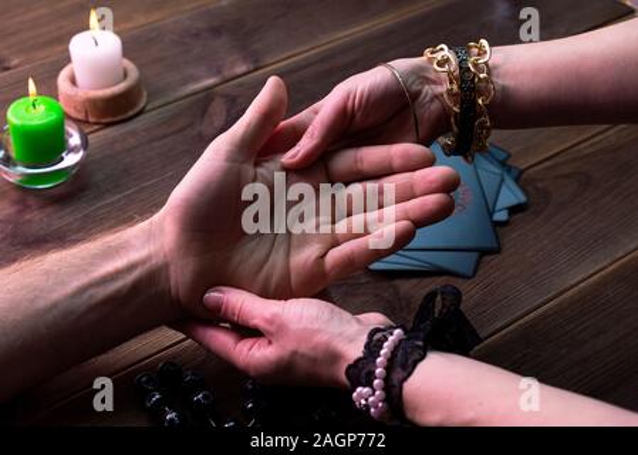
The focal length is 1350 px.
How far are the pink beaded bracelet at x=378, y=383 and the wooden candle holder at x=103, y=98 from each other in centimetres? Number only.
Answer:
40.9
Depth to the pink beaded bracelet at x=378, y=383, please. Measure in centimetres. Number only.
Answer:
95.7
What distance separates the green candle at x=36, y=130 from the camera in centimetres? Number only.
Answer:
115.1
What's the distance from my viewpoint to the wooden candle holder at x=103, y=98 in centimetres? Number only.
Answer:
120.5
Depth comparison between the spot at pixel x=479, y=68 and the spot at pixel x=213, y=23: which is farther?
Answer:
spot at pixel x=213, y=23
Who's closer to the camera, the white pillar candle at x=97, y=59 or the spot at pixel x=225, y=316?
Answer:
spot at pixel x=225, y=316
